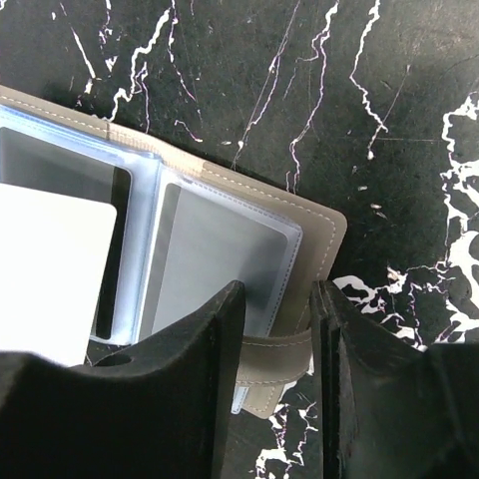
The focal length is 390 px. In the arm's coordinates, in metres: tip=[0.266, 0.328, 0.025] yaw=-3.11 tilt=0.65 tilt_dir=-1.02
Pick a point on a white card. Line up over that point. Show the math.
White card: pixel (49, 239)
Where the gripper would land: (279, 285)
Error right in the image ≈ -0.068 m
Error up in the image ≈ 0.021 m
Image right, in the arm's axes = (cos(yaw), sin(yaw)) = (cos(-3.11), sin(-3.11)) = (-1.000, -0.032)
Image up, in the arm's axes = (-sin(yaw), cos(yaw)) = (0.032, -1.000)
Move = error right × image right + error up × image up = -0.068 × (-1.000, -0.032) + 0.021 × (0.032, -1.000) = (0.069, -0.019) m
New position = tip + move = (0.266, 0.328) + (0.069, -0.019) = (0.335, 0.309) m
Distance to move = √(0.069² + (-0.019)²) = 0.072 m
Lined up already (within 0.02 m)? 0.072 ≥ 0.02, so no
